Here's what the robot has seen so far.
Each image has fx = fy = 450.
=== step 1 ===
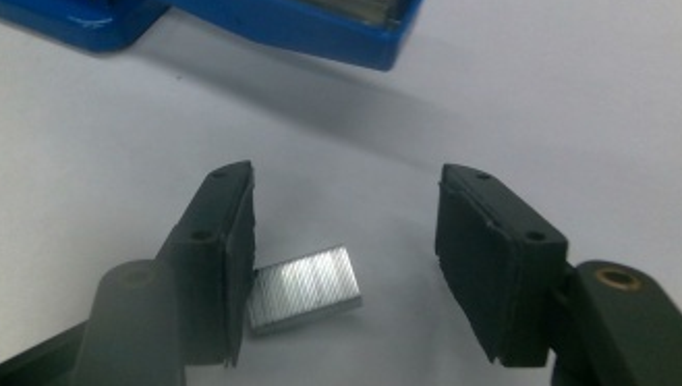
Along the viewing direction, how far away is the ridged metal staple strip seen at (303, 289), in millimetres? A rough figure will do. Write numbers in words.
One hundred two millimetres

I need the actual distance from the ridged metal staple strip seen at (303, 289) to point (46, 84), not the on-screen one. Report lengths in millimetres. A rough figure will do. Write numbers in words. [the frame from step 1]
Ninety-nine millimetres

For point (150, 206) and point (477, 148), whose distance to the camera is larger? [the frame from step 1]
Point (477, 148)

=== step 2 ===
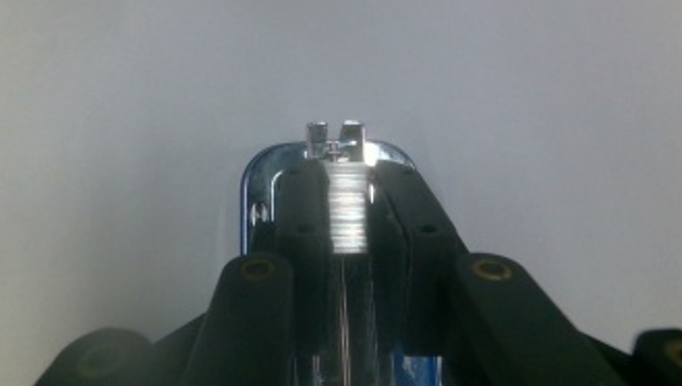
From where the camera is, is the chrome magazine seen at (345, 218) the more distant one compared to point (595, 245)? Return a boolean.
False

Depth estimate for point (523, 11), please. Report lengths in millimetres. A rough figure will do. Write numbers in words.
One hundred seventy-five millimetres

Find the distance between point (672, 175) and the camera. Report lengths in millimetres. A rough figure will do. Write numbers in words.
One hundred sixty-two millimetres

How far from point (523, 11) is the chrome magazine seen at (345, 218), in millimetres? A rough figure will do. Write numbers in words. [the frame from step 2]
One hundred thirty-one millimetres

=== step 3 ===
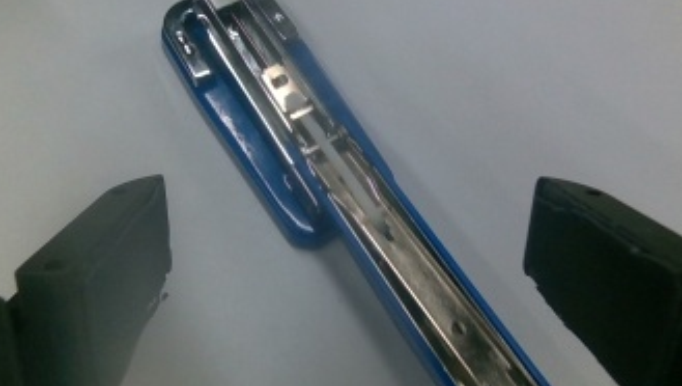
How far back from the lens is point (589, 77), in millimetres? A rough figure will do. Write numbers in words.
Two hundred twenty-two millimetres

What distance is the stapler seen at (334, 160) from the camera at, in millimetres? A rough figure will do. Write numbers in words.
One hundred fifty-eight millimetres

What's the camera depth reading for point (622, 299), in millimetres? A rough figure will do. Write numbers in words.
Seventy-seven millimetres

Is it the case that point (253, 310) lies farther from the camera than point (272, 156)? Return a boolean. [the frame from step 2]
False

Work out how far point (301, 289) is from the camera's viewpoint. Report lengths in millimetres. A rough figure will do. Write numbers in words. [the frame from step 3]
One hundred seventy-one millimetres

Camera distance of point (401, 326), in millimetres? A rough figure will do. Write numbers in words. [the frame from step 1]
One hundred seven millimetres

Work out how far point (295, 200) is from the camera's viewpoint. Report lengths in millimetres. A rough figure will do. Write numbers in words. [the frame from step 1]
One hundred nineteen millimetres

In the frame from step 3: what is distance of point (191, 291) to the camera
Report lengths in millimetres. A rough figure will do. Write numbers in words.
One hundred sixty-eight millimetres

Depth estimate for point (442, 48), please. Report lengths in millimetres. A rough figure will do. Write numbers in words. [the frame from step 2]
One hundred sixty-nine millimetres

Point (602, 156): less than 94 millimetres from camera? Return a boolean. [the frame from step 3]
False

